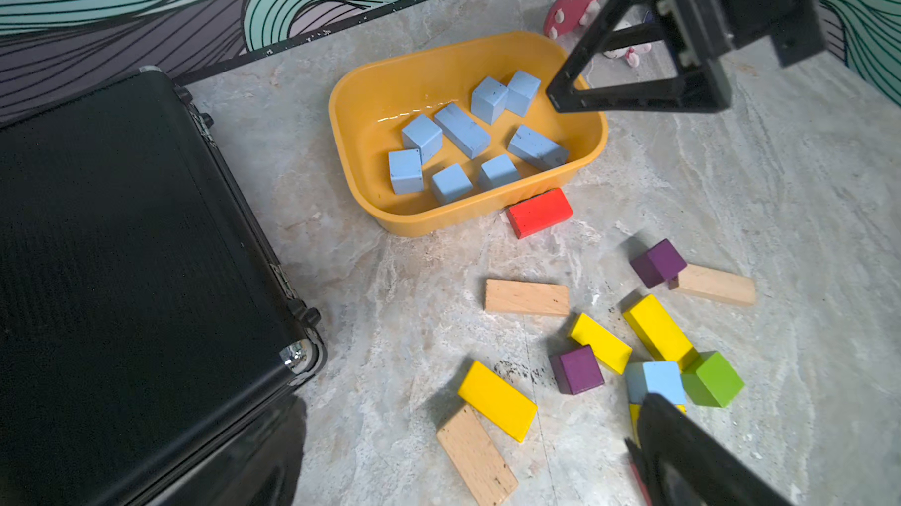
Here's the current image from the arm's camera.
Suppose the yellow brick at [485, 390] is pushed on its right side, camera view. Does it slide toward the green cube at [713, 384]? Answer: no
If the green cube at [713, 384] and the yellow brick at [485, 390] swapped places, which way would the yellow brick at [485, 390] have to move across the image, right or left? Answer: right
